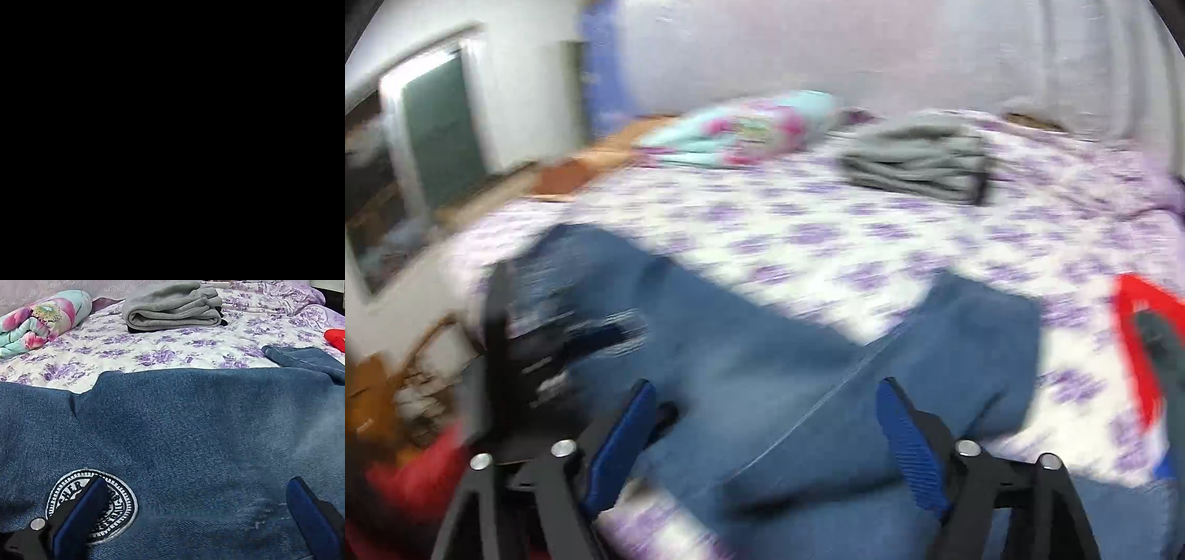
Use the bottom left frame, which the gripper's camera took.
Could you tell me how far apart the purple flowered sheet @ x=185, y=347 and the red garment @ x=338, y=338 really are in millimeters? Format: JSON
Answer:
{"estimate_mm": 371}
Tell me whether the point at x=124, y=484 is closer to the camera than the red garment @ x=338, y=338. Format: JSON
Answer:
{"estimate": true}
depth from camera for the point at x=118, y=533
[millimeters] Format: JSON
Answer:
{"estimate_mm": 94}
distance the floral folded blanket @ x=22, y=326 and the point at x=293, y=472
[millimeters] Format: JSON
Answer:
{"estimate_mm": 593}
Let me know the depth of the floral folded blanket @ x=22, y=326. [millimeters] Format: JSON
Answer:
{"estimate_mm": 403}
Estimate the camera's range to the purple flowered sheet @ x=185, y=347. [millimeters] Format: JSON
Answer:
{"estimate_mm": 349}
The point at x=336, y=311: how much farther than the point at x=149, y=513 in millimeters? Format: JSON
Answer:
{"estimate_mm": 519}
